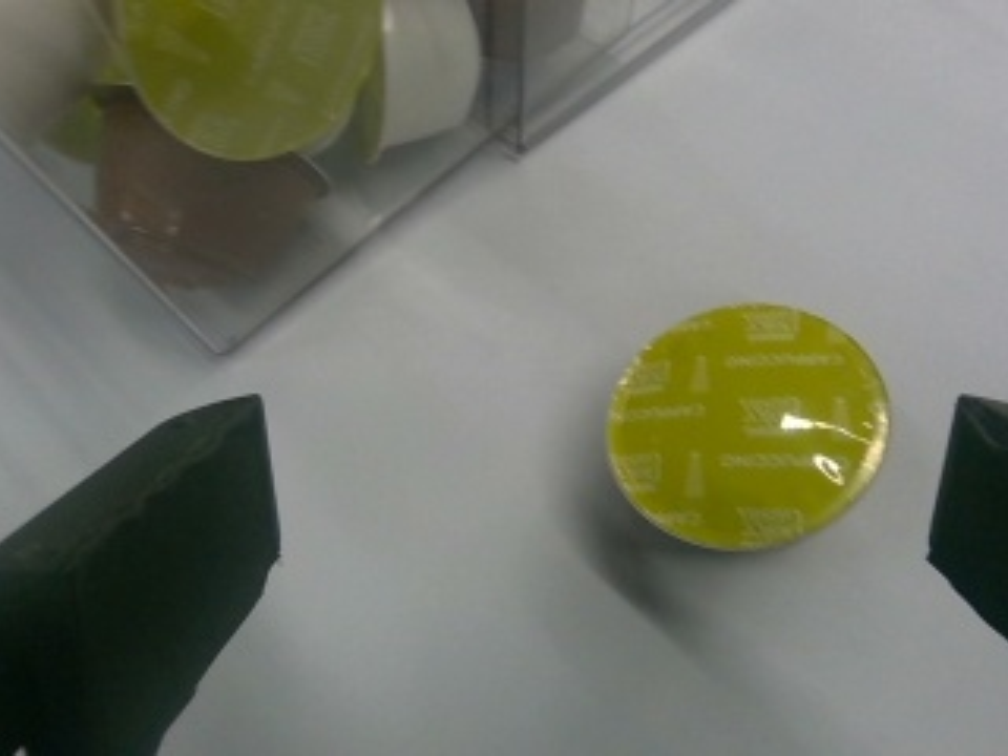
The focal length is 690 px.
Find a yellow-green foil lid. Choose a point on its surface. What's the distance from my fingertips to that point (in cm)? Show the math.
Where the fingertips would meet: at (594, 417), depth ~ 11.2 cm
Yellow-green foil lid: at (748, 426), depth ~ 12.9 cm
Ahead = object depth - fingertip depth = 12.9 - 11.2 = 1.7 cm
Right of the fingertips ~ 3.0 cm
Down from the fingertips ~ 0.3 cm
Distance = sqrt(ahead**2 + right**2 + down**2) = sqrt(1.7**2 + 3.0**2 + 0.3**2) = 3.5 cm
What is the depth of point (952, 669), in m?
0.14
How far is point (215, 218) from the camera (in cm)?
14.2
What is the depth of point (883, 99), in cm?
22.4
